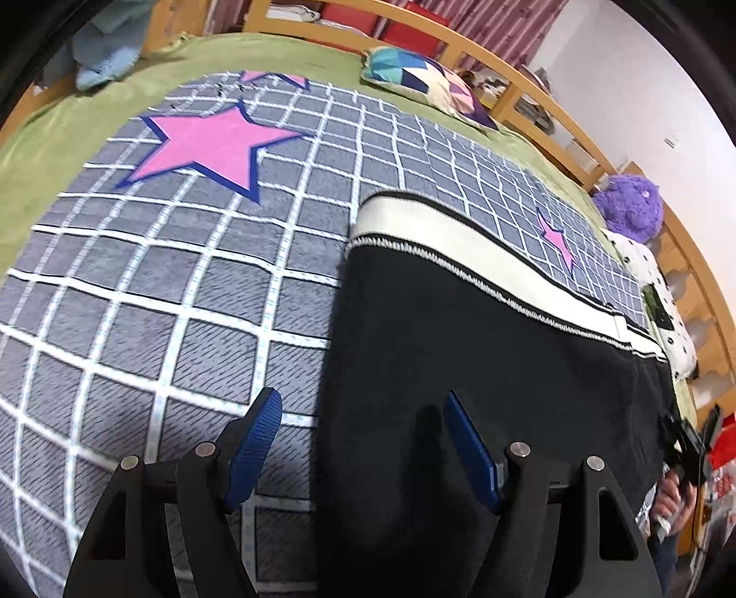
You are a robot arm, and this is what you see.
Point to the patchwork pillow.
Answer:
(423, 83)
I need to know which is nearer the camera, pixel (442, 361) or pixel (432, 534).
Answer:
pixel (432, 534)
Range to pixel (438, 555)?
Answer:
around 84mm
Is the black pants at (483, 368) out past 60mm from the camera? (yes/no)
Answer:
yes
